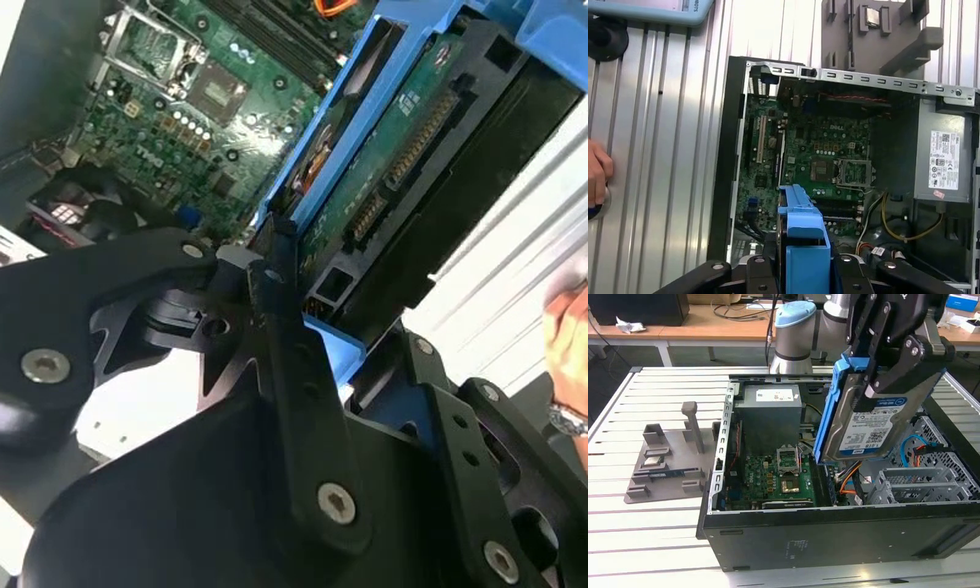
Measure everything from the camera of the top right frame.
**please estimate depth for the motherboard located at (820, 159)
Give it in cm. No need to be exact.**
Roughly 46 centimeters

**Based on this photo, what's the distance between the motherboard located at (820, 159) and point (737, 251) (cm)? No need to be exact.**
Roughly 23 centimeters

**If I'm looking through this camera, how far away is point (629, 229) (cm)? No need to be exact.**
Roughly 44 centimeters

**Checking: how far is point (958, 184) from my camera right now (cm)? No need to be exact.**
Roughly 33 centimeters

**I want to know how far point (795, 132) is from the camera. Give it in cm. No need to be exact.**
Roughly 46 centimeters

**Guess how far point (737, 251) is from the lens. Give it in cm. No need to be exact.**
Roughly 45 centimeters

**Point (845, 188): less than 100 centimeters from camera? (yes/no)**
Yes

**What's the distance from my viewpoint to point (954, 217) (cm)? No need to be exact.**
Roughly 33 centimeters

